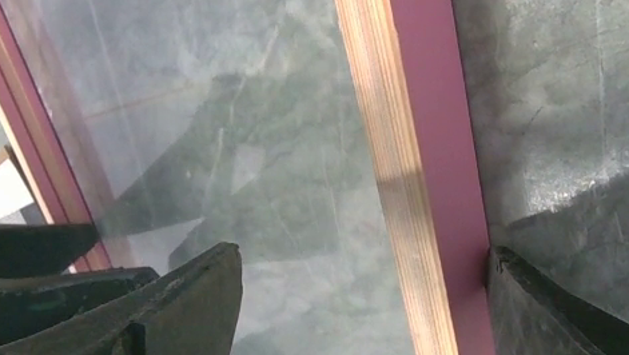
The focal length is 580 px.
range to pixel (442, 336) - 13.8 cm
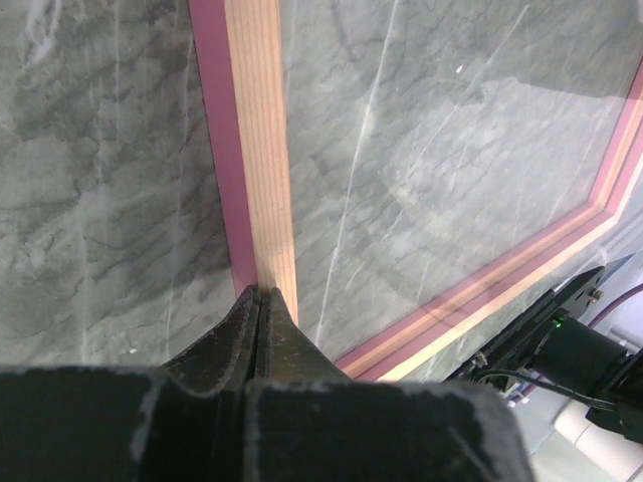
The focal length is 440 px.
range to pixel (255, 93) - 11.4 cm
